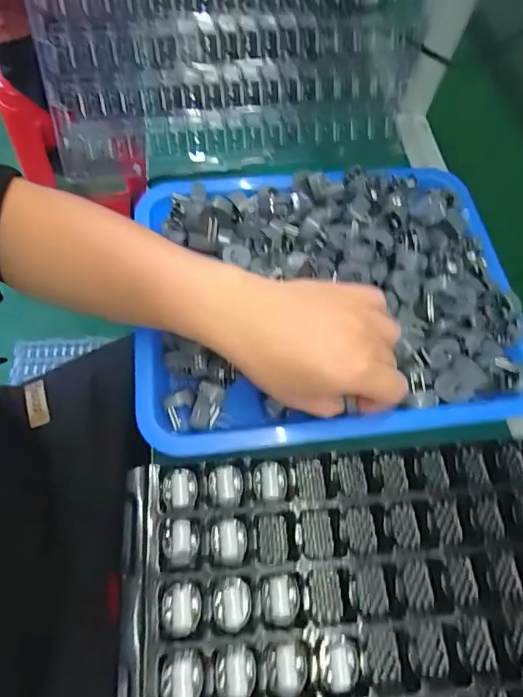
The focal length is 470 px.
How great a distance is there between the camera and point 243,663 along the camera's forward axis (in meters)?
0.32

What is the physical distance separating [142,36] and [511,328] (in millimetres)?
431

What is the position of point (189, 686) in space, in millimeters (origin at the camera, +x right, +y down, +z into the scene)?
(-44, 204, 310)

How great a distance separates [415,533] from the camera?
37.1cm

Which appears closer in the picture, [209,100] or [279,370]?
[279,370]

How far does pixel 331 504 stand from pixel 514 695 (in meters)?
0.16

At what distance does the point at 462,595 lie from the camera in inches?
13.99

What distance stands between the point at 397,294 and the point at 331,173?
157 millimetres

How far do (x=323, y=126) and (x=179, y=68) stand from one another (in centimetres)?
16.0

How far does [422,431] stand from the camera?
0.37 metres

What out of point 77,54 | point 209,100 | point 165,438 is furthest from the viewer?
point 209,100

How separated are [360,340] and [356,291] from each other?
0.05 meters

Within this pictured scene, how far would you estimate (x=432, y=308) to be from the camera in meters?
0.39

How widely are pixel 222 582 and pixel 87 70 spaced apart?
46.4 cm

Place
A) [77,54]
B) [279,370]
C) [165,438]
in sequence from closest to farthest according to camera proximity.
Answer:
[279,370], [165,438], [77,54]

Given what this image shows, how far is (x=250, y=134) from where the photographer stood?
49.9 cm

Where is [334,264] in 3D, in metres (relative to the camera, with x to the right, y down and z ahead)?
(0.064, -0.074, 0.409)

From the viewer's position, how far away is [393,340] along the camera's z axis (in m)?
0.35

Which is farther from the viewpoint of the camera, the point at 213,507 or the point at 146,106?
the point at 146,106

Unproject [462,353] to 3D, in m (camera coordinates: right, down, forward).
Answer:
(0.163, 0.003, 0.389)

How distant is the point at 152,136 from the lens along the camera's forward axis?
19.05 inches

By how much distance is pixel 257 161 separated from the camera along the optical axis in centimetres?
51.3
